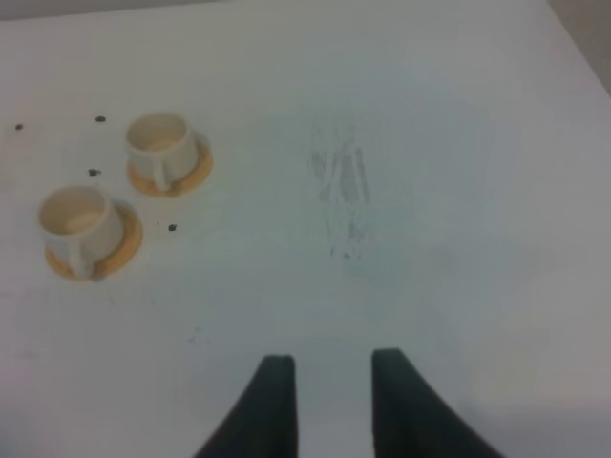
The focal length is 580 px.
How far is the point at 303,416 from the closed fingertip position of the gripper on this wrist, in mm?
221

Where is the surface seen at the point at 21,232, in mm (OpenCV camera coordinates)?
(-204, 2, 418)

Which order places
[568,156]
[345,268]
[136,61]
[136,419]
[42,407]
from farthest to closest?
[136,61] → [568,156] → [345,268] → [42,407] → [136,419]

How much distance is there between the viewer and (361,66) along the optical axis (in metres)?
0.53

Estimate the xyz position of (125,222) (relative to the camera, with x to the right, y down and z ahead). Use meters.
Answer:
(-0.129, -0.005, 0.415)

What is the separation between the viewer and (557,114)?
480mm

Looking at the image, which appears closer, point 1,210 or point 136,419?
point 136,419

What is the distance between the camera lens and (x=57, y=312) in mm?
376

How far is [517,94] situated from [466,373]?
26.4 centimetres

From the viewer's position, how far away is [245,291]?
0.38 m

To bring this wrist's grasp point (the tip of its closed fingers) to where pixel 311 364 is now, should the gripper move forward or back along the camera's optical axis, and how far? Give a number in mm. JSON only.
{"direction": "forward", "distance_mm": 229}

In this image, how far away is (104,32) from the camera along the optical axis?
22.72 inches

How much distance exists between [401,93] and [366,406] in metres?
0.28

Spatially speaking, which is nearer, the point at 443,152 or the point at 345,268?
the point at 345,268

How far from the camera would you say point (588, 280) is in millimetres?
382

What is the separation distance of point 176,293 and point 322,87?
23.3cm

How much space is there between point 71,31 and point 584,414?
0.61 meters

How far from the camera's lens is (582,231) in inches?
15.98

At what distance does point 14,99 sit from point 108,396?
49.7 cm

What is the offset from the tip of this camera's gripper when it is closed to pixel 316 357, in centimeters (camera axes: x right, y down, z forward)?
(0.3, 4.7, 23.1)

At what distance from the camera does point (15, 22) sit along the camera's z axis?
59.5 centimetres

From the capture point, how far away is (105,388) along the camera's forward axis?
0.325 feet

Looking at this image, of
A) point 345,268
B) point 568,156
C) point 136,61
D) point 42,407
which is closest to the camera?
point 42,407

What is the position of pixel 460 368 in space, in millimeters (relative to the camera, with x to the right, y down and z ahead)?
(90, 82, 345)

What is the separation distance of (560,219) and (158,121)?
0.991ft

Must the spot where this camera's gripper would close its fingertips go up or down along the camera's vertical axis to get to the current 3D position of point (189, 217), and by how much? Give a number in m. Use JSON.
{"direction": "up", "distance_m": 0.039}
